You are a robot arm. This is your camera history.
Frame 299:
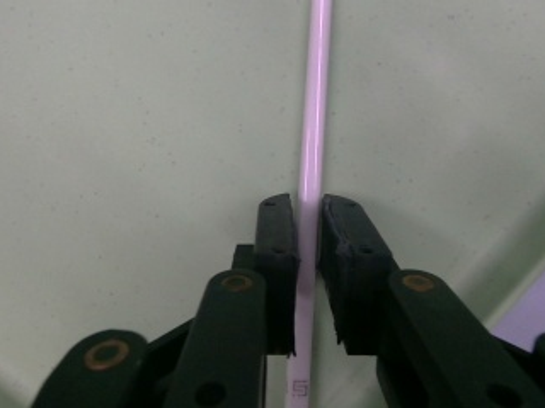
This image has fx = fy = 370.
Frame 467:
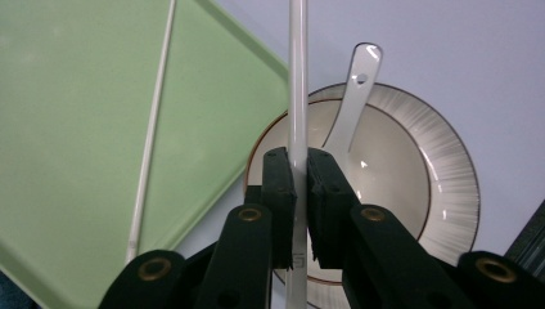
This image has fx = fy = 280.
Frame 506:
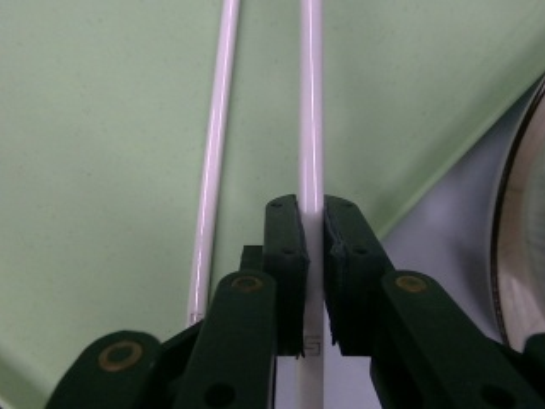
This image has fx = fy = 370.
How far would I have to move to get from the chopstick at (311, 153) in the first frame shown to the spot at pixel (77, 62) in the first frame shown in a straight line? Around 3.0in.
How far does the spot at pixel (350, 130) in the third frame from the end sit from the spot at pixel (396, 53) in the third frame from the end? Looks like 1.0in.
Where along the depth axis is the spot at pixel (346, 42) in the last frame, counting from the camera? Its depth is about 5.1in.
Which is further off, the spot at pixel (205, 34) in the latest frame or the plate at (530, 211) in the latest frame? It would be the spot at pixel (205, 34) in the latest frame.
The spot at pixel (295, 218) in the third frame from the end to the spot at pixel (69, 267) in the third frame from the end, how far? Best guess: 3.0in.
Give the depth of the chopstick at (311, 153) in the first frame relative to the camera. Depth: 4.3in.
